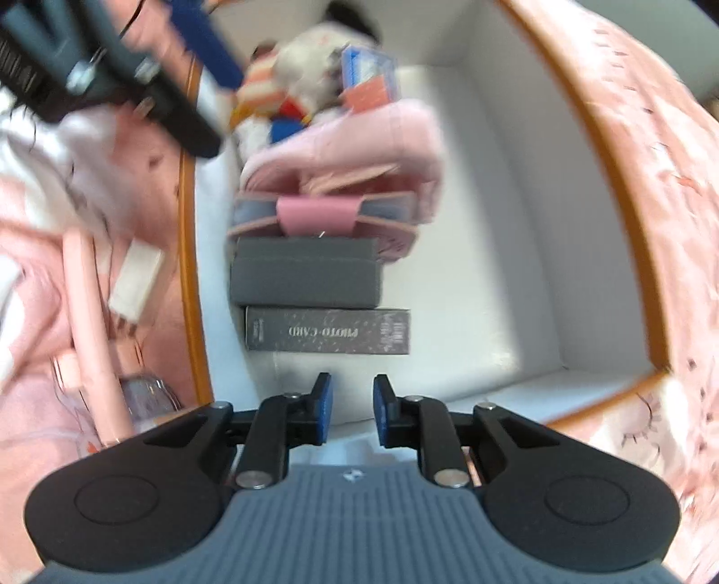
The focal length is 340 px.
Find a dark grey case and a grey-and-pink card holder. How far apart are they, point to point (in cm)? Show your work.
Dark grey case: pixel (305, 274), depth ~ 18.0 cm
Grey-and-pink card holder: pixel (314, 216), depth ~ 17.4 cm
Offset in the image plane ~ 3.1 cm
Depth offset = 18.0 - 17.4 = 0.6 cm
Straight-line distance = sqrt(offset in the image plane**2 + depth offset**2) = sqrt(3.1**2 + 0.6**2) = 3.2 cm
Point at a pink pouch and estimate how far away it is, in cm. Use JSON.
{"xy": [359, 148], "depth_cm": 16.0}
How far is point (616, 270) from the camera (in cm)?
16.9
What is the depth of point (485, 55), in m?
0.223
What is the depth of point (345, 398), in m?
0.262
